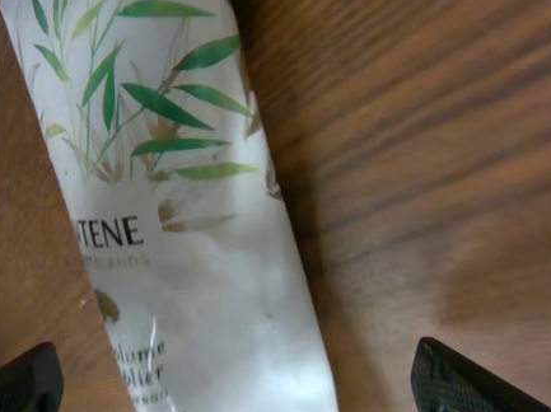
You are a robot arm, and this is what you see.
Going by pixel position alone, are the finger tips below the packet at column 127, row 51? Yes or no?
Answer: Yes.
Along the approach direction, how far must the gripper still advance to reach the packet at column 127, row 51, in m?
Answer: 0.014 m.
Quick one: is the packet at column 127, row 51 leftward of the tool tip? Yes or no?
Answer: Yes.
